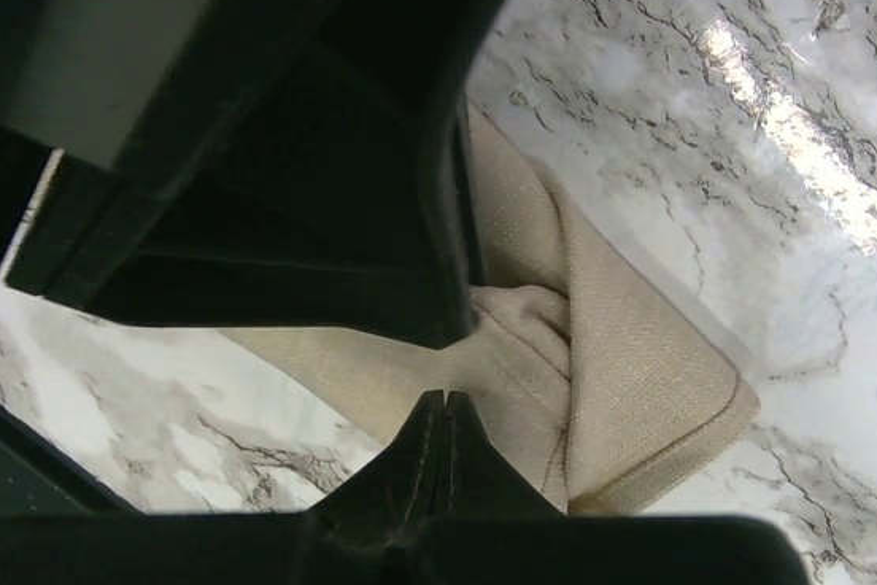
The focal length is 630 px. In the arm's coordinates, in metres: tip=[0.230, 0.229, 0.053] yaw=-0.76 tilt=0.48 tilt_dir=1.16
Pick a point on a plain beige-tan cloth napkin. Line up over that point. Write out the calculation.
Plain beige-tan cloth napkin: pixel (601, 393)
Spot straight below the gripper: (475, 336)
Gap right in the image ≈ 0.036 m
Gap up in the image ≈ 0.001 m
Image right, in the arm's axes = (cos(yaw), sin(yaw)) = (cos(-0.76), sin(-0.76)) = (0.725, -0.689)
Image up, in the arm's axes = (-sin(yaw), cos(yaw)) = (0.689, 0.725)
Move = gap right * image right + gap up * image up = 0.036 * (0.725, -0.689) + 0.001 * (0.689, 0.725) = (0.027, -0.024) m
Target = tip + move = (0.230, 0.229) + (0.027, -0.024) = (0.257, 0.205) m
Length of the move = sqrt(0.027^2 + (-0.024)^2) = 0.036 m
Lined up before the move (within 0.02 m)? 0.036 >= 0.02, so no
